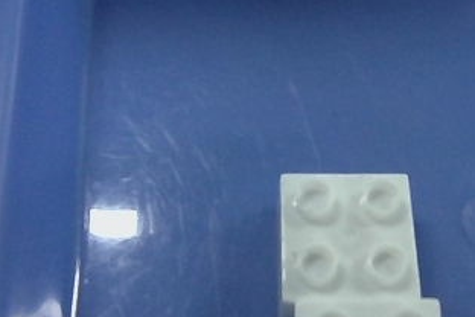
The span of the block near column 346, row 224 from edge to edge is 31 mm.
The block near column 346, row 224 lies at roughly 170 mm from the camera.
